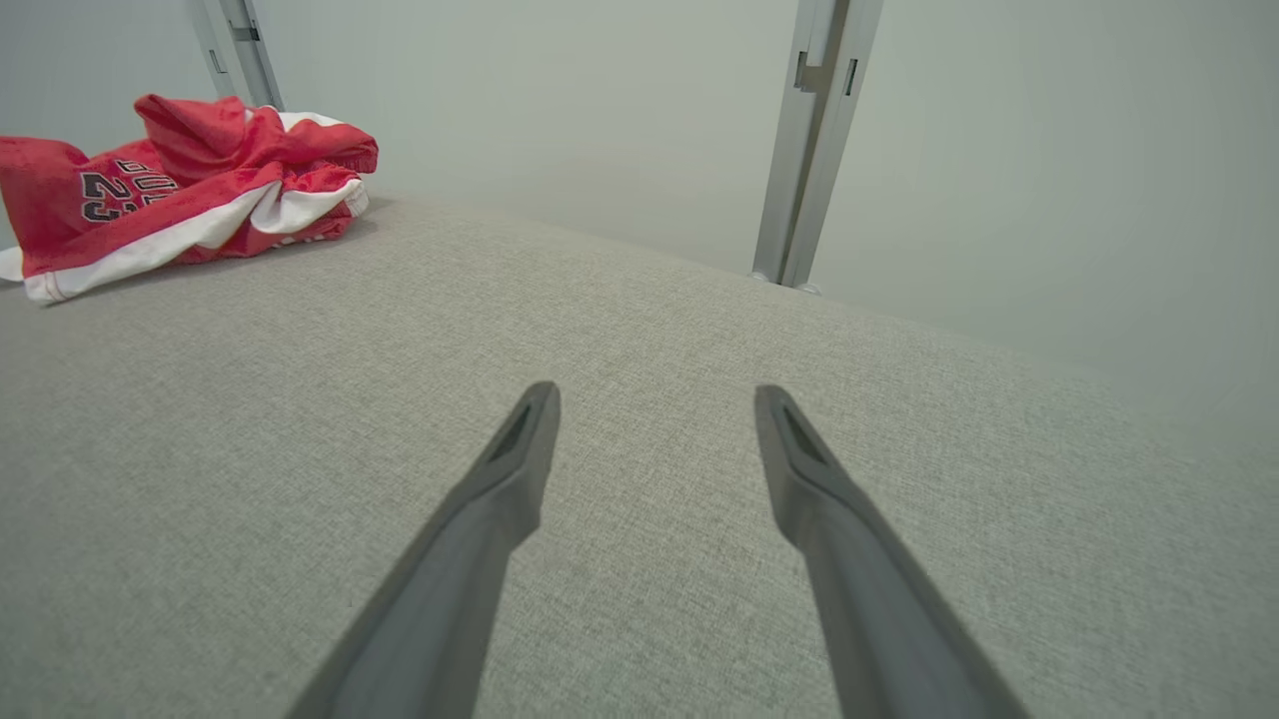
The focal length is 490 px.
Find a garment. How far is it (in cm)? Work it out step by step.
Position in the image: (237, 183)
Endpoints: (163, 98), (200, 262)
Size in pixels = √((200 − 163)² + (262 − 98)²) = 168 px
Physical size ≈ 11.0 cm
Distance from the camera = focal length × physical size / size in pixels = 490 × 11.0 / 168 = 32.1 cm
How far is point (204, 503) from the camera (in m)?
0.193
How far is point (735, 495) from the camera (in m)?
0.200
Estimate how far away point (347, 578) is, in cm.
17.0
